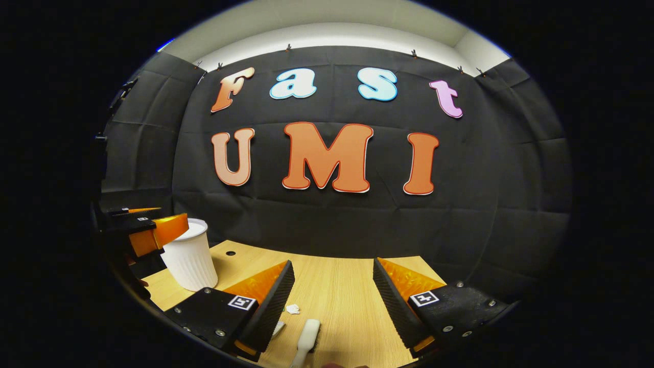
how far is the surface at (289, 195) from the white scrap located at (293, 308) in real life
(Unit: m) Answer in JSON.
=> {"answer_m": 0.491}
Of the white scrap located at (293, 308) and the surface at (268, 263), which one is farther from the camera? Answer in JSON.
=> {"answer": "surface at (268, 263)"}
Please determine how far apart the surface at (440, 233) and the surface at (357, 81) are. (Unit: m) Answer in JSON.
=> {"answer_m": 0.883}
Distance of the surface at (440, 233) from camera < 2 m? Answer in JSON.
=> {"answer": true}
